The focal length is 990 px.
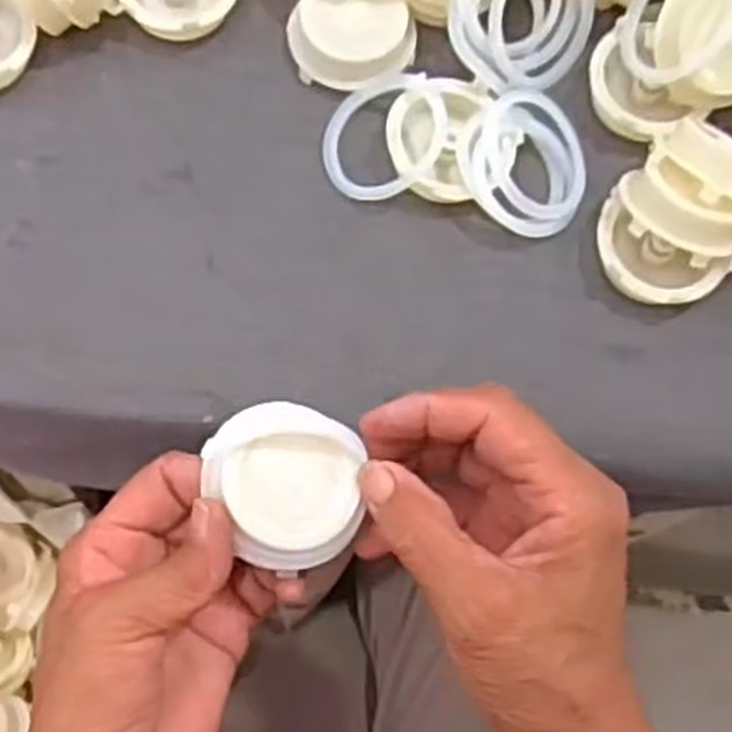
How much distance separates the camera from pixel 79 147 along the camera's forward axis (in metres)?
0.458

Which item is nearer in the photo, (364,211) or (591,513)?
(591,513)

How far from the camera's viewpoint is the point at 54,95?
1.533 feet

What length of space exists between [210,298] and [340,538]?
0.494 feet

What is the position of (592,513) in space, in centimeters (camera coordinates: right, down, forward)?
(7.1, 4.8, 31.9)

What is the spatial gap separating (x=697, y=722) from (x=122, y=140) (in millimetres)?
934

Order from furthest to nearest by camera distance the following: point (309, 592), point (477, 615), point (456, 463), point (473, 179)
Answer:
point (309, 592)
point (473, 179)
point (456, 463)
point (477, 615)

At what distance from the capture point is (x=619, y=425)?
44.8 cm

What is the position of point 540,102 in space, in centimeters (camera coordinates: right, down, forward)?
(7.7, -11.7, 47.6)

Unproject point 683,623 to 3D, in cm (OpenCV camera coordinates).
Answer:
(35.2, 29.0, 111.2)

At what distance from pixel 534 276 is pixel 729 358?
96 mm

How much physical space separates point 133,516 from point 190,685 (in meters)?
0.065

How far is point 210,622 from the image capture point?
0.360m

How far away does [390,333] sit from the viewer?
1.439ft

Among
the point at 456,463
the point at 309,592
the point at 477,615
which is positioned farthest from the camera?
the point at 309,592

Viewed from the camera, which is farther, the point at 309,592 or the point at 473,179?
the point at 309,592

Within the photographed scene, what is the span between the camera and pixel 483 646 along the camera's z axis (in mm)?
307

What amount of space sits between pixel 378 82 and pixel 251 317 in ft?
0.402

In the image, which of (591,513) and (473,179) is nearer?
(591,513)

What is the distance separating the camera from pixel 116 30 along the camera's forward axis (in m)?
0.487

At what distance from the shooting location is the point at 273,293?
44.6 cm

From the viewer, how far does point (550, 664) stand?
1.018 feet

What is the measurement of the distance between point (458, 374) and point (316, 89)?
15.3 centimetres
